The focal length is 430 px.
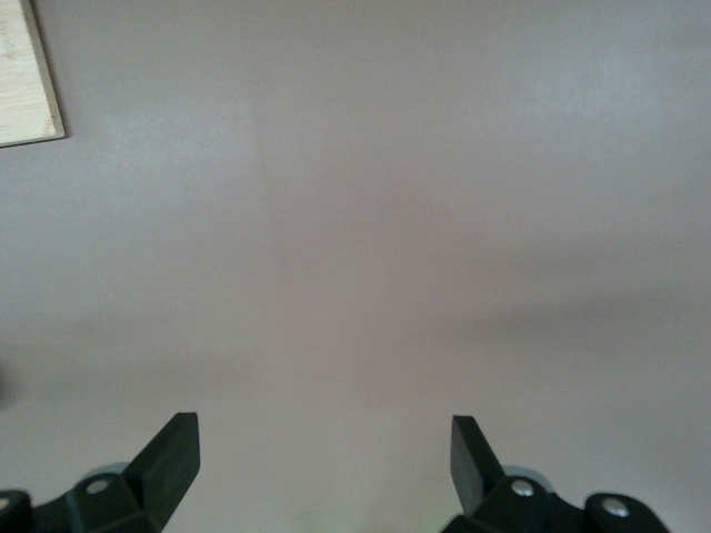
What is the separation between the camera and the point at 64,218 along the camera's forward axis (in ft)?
1.750

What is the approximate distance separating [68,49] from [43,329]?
351mm

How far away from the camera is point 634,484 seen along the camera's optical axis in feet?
1.965

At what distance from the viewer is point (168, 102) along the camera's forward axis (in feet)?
1.652

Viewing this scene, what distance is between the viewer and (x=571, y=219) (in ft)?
1.721

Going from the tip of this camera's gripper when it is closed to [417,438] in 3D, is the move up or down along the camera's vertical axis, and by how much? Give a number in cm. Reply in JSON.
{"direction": "down", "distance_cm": 17.4}

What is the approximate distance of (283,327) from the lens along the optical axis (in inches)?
22.00

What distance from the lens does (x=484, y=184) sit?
0.518 metres

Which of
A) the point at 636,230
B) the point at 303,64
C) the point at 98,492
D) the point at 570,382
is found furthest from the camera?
the point at 570,382

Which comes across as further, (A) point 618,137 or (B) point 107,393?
(B) point 107,393

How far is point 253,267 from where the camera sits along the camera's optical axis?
0.543 meters

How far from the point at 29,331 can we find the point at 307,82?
486 mm

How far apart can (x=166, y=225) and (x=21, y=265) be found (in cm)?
20.0

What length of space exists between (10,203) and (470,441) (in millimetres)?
630

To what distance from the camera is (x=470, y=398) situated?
0.575 meters

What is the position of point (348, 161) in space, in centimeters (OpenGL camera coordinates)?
(-1.2, 12.8, -51.5)

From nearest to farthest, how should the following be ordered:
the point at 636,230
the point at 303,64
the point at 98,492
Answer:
1. the point at 98,492
2. the point at 303,64
3. the point at 636,230

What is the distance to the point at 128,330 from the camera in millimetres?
563

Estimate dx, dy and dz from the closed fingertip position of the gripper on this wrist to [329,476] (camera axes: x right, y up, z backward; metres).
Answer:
(-0.030, -0.235, -0.440)

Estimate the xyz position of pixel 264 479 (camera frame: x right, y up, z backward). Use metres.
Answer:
(-0.132, -0.299, -0.606)

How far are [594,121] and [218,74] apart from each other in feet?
1.456

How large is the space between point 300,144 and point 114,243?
10.50 inches

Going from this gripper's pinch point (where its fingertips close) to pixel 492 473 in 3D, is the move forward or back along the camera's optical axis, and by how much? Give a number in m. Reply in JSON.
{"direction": "back", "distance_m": 0.050}

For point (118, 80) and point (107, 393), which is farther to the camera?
point (107, 393)

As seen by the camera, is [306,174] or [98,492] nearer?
[98,492]

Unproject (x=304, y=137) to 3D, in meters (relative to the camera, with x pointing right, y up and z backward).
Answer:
(-0.063, 0.156, -0.510)

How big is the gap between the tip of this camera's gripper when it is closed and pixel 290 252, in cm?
39.0
